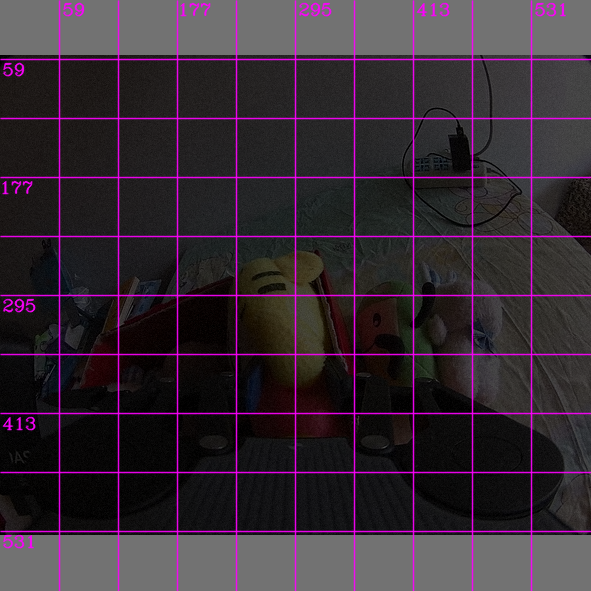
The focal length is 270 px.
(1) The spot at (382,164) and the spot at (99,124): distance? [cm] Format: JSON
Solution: {"result_cm": 69.5}
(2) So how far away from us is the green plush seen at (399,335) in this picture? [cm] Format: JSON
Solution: {"result_cm": 21.2}
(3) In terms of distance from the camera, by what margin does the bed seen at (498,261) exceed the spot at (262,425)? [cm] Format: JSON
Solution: {"result_cm": 17.3}
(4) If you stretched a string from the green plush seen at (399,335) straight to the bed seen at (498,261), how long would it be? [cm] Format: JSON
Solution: {"result_cm": 22.0}
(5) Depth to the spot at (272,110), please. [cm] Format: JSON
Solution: {"result_cm": 48.3}
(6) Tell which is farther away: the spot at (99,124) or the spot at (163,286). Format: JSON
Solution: {"result": "spot at (163,286)"}
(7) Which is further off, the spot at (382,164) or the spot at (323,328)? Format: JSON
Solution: {"result": "spot at (382,164)"}
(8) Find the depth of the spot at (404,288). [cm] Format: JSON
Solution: {"result_cm": 23.8}
